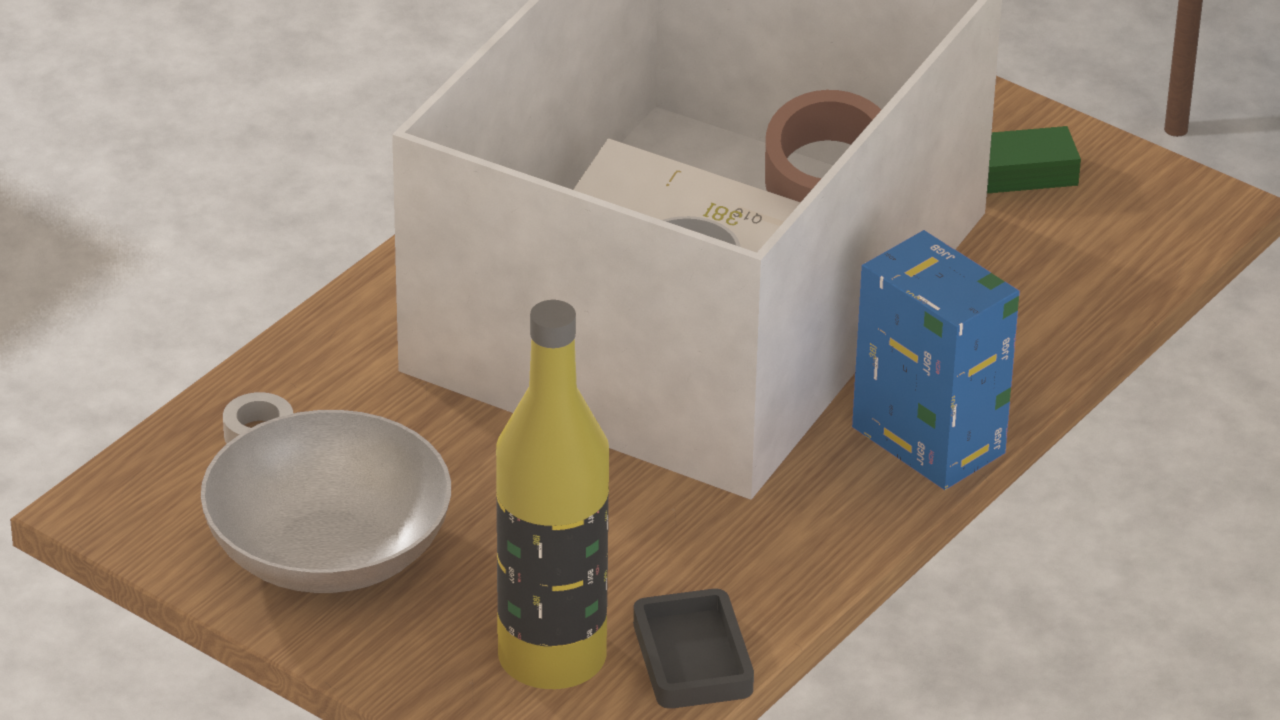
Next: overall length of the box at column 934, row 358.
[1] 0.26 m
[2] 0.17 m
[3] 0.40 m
2
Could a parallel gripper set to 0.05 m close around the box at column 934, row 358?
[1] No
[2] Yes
1
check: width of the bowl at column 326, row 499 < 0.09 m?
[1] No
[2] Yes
1
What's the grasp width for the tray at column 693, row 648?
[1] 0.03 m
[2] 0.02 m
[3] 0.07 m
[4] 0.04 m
3
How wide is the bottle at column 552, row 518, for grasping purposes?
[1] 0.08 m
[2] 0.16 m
1
